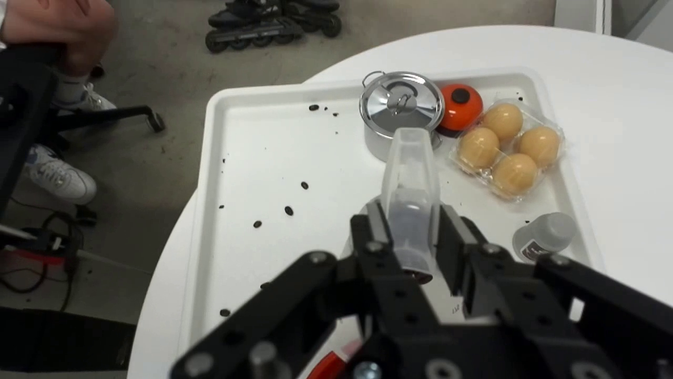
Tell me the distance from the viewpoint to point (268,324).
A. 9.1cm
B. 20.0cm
A
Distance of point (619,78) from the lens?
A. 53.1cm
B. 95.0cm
A
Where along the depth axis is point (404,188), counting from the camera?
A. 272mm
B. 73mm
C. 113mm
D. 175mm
D
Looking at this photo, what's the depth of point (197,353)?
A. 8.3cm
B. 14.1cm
A
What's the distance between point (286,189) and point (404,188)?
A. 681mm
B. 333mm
B
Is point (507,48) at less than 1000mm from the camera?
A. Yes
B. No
A
